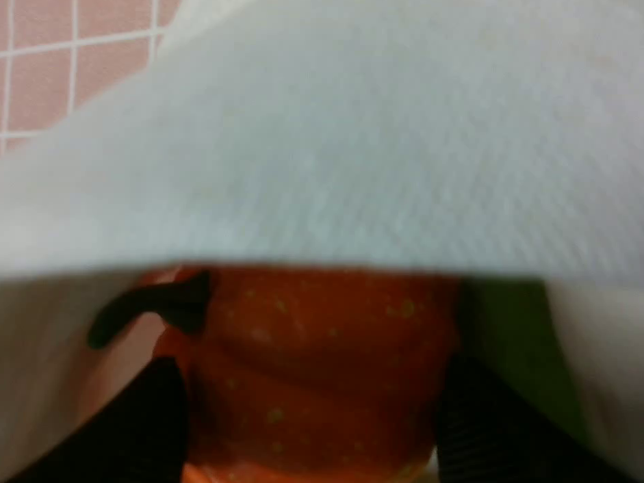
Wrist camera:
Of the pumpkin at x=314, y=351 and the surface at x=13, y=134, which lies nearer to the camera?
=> pumpkin at x=314, y=351
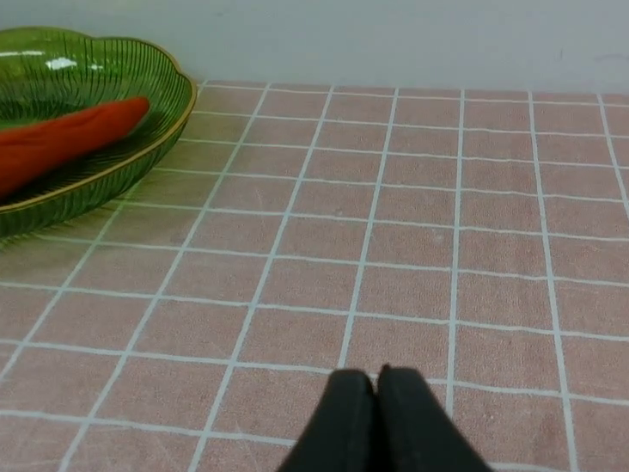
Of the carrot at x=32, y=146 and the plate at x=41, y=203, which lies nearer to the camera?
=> plate
